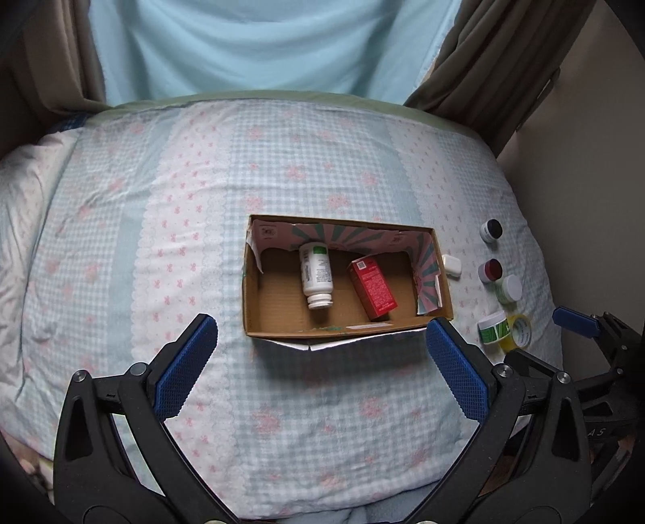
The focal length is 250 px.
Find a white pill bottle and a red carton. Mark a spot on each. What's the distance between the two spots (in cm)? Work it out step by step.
White pill bottle: pixel (316, 275), depth ≈ 39.7 cm
Red carton: pixel (373, 288), depth ≈ 41.1 cm
Gap in the image plane ≈ 9.8 cm
Depth gap = 41.1 - 39.7 = 1.4 cm
Total distance = sqrt(gap in the image plane^2 + depth gap^2) = sqrt(9.8^2 + 1.4^2) = 9.9 cm
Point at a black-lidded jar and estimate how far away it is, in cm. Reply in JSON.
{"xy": [492, 230], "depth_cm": 53.3}
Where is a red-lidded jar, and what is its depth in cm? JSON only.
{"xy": [489, 271], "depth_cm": 48.7}
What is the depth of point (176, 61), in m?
0.583
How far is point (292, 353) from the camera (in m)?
0.378
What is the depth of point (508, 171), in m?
0.849
